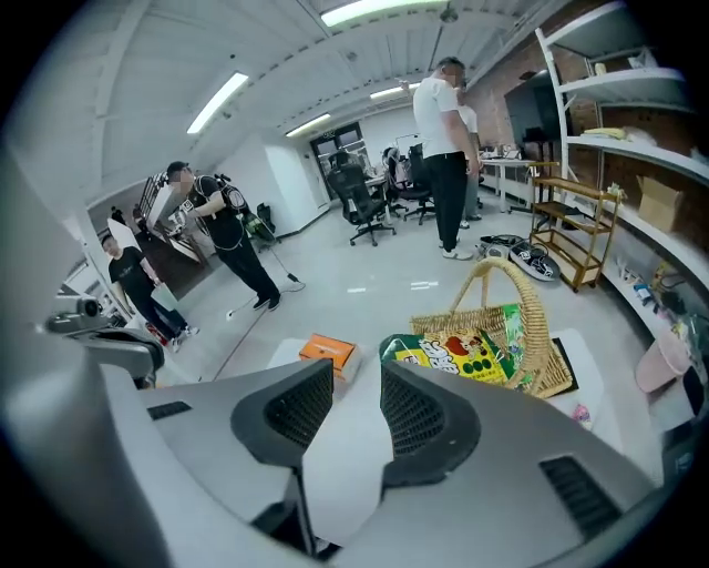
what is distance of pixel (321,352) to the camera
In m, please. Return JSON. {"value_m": 0.42}
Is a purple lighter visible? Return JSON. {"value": false}
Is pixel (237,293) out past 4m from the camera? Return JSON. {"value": false}
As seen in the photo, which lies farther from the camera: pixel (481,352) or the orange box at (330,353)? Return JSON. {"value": "orange box at (330,353)"}
